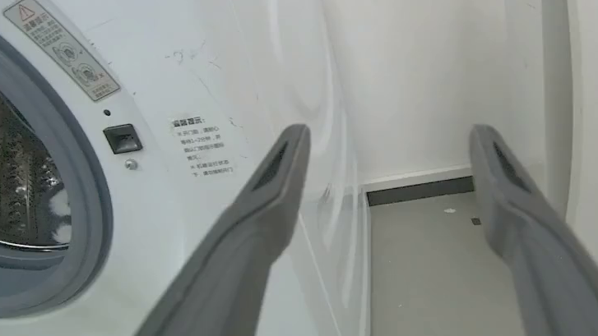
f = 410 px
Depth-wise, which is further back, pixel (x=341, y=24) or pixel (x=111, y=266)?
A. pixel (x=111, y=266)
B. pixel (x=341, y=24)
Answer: B
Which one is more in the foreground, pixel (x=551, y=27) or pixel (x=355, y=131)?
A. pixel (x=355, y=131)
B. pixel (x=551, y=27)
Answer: B
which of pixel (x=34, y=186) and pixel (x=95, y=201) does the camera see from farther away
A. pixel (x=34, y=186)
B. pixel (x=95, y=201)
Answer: A
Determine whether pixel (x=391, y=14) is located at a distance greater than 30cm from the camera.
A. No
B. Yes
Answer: B
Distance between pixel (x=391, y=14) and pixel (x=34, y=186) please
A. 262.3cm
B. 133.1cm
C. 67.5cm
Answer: C
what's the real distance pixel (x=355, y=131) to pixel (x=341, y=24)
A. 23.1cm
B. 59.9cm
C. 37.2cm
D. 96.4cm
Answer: A
